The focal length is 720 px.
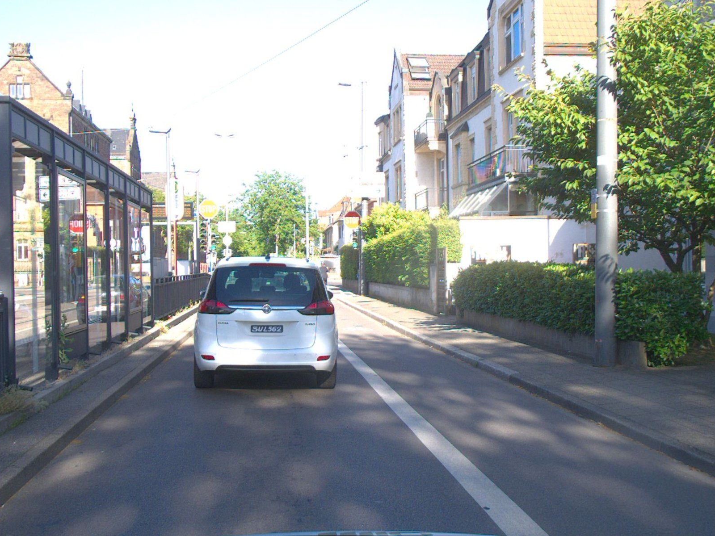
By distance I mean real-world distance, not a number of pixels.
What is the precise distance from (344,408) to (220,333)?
1669 mm

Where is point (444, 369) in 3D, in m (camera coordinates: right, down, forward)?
(1.32, 1.47, 11.02)

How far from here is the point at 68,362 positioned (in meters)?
8.04

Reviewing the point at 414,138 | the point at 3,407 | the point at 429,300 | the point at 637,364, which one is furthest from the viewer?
the point at 414,138

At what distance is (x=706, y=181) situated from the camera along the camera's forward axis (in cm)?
1052

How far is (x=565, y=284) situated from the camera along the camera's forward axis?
471 inches

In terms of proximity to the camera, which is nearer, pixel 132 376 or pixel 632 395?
pixel 632 395

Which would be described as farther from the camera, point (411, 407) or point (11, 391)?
point (411, 407)

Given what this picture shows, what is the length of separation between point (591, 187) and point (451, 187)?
28.2m

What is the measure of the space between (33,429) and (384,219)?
26611mm

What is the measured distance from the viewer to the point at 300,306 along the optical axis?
27.3 feet

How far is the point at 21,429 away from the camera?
6.07 meters

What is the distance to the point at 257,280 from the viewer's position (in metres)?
8.38

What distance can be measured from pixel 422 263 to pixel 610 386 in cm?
1371

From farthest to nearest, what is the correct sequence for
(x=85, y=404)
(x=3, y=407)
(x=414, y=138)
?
(x=414, y=138) → (x=85, y=404) → (x=3, y=407)

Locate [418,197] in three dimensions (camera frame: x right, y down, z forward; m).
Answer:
(3.62, -3.95, 42.55)

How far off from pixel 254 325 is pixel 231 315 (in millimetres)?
286

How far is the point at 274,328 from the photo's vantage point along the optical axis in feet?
27.3

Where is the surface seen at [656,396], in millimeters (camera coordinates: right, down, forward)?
(3233, 1329, 7903)

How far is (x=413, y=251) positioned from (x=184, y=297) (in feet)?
25.0

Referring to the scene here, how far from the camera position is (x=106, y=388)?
8.08 m

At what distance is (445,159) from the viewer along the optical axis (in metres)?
40.1

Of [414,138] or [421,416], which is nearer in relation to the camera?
[421,416]
